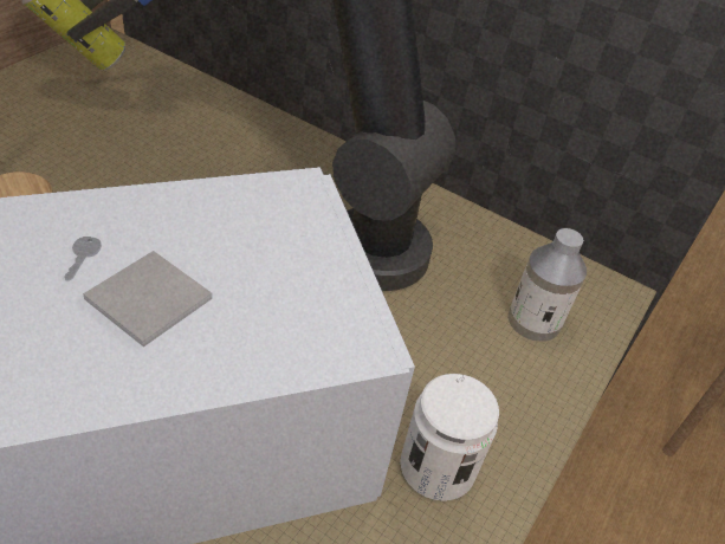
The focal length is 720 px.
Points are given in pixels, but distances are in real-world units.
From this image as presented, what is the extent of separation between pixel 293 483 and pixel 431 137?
403 mm

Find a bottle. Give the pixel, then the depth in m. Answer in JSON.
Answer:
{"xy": [549, 287], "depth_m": 0.808}

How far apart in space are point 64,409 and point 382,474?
29.3cm

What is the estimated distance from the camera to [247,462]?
22.69 inches

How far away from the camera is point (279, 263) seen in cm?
62.2

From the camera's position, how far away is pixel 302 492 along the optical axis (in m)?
0.639

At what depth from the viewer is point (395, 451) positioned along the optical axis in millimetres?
738

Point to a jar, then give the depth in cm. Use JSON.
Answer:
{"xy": [448, 436], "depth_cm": 62.8}

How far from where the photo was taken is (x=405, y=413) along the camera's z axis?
0.773 meters

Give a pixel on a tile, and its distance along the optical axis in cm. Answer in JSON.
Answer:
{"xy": [148, 297], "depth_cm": 56.8}

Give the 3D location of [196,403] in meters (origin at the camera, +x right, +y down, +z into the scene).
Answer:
(-0.118, 0.094, 0.512)

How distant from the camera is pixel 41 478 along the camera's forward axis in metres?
0.508

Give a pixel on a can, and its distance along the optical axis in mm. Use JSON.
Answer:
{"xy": [70, 14], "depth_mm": 963}

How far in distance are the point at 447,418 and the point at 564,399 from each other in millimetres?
231

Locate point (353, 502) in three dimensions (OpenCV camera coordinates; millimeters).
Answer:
(-9, 220, 683)

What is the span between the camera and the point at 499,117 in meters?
1.012

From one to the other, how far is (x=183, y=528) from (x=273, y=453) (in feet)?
0.395

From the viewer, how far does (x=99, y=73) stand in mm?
1176
